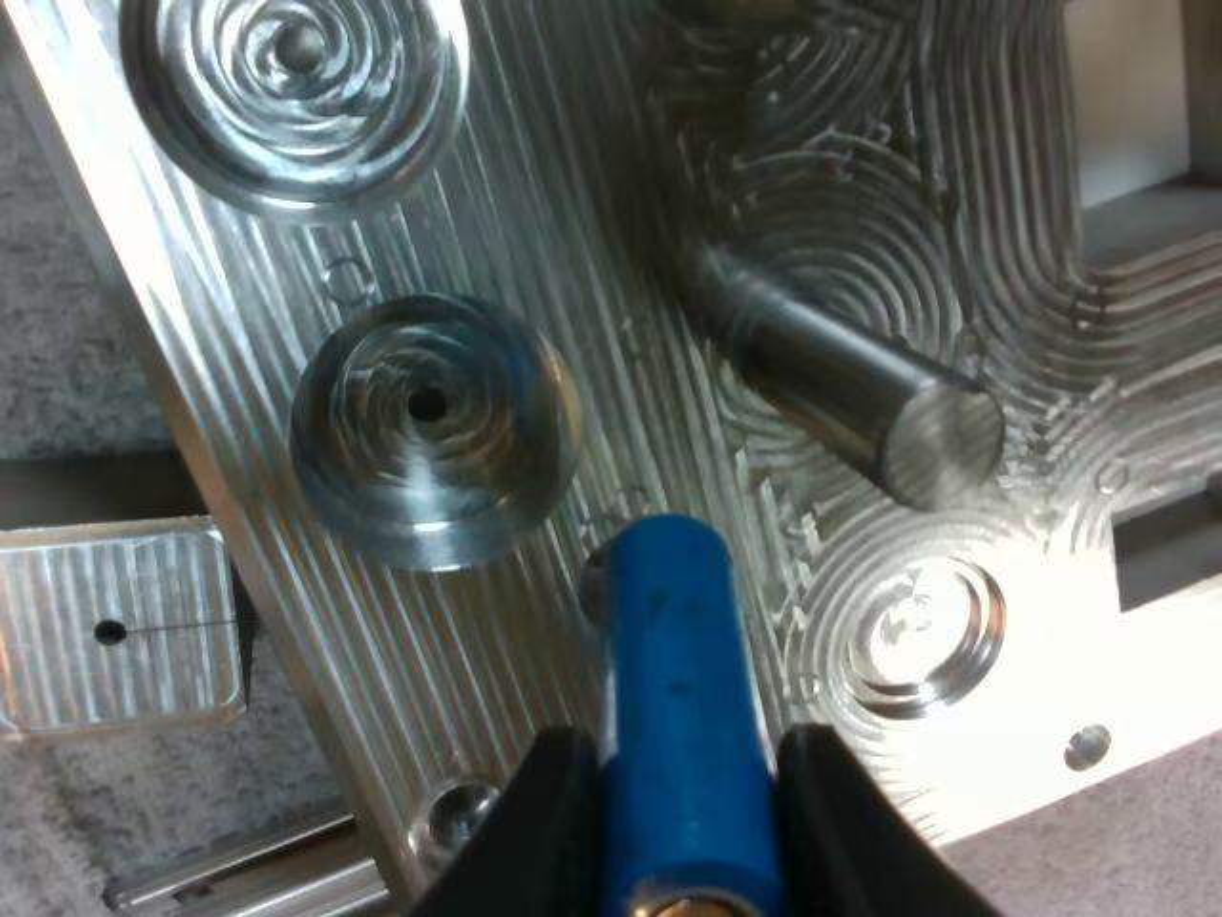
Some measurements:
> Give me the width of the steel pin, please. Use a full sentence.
The estimated width of the steel pin is 0.016m.
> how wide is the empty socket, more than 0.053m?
No.
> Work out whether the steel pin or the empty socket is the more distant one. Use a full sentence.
As for the steel pin and the empty socket, the farther away is the empty socket.
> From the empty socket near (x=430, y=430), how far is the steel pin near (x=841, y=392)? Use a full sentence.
The 3D distance between the empty socket and the steel pin comes to 0.060m.
